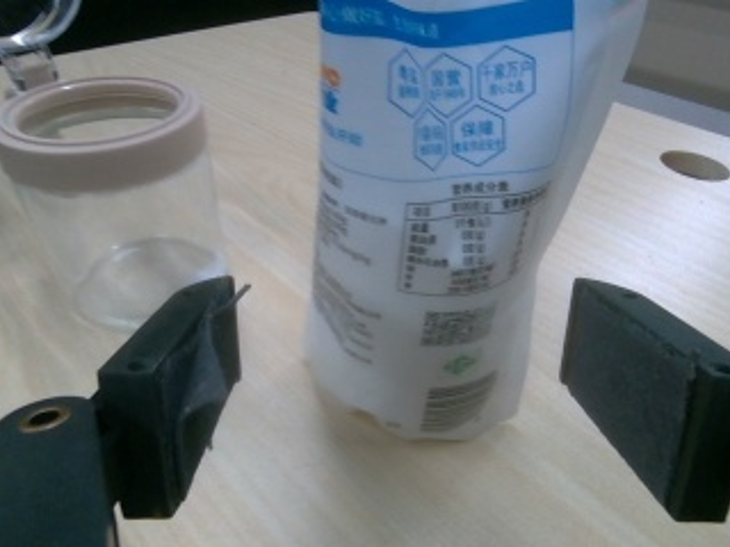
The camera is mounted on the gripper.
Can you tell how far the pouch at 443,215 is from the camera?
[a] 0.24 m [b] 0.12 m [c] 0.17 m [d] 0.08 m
b
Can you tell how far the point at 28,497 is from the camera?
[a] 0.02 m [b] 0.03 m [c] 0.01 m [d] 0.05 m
d
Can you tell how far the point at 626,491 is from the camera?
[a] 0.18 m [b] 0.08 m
a
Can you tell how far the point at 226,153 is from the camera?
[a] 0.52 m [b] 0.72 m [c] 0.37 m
c
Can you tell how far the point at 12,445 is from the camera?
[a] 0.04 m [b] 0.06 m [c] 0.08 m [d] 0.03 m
b
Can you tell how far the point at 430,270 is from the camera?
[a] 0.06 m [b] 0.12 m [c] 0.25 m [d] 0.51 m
b
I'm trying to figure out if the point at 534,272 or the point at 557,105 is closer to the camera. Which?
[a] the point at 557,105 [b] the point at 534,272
a
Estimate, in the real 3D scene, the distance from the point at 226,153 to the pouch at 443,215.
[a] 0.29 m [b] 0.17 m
a
